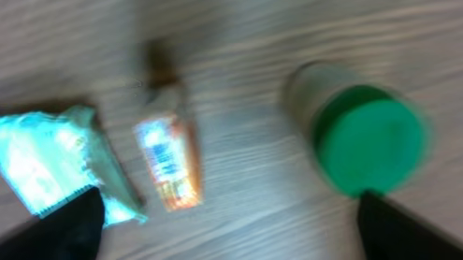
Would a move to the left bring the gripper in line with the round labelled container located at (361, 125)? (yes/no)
No.
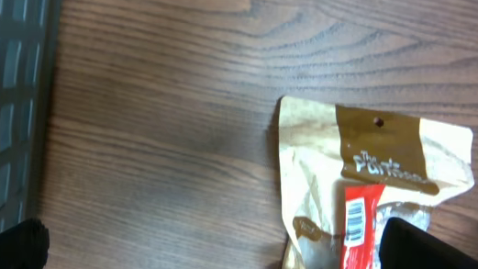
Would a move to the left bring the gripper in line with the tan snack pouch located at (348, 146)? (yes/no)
No.
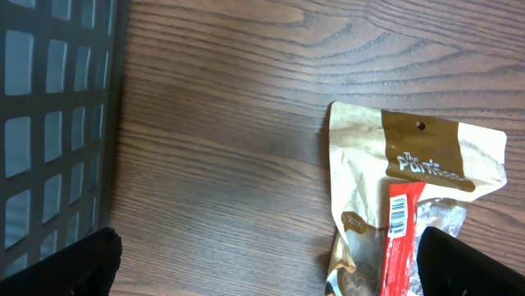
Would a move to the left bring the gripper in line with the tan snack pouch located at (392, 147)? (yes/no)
No.
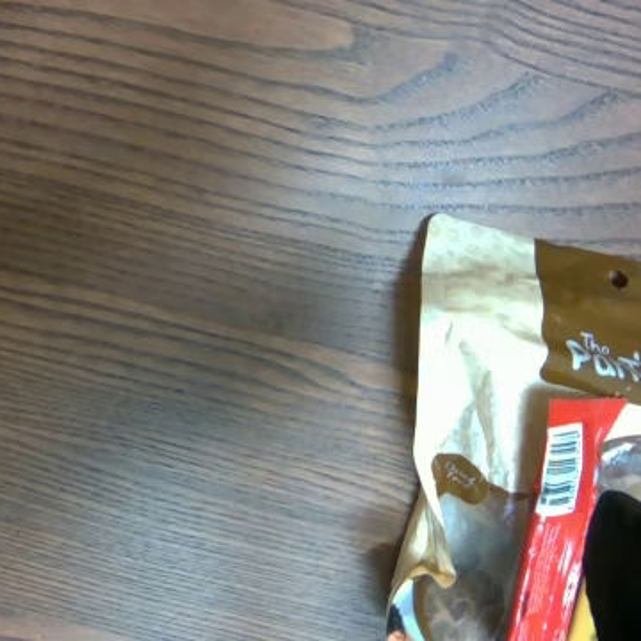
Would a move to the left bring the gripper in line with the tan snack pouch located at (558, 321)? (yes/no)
No.
